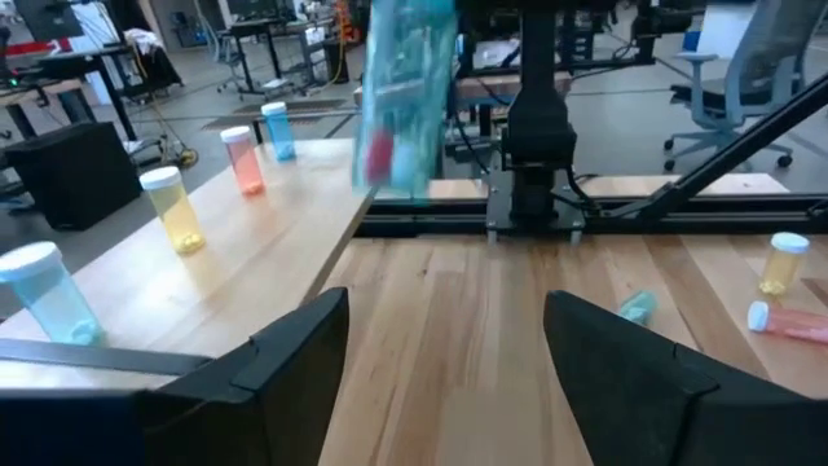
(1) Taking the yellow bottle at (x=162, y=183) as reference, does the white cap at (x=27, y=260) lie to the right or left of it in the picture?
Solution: Left.
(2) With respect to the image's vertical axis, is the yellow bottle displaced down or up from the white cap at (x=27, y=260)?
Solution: Up.
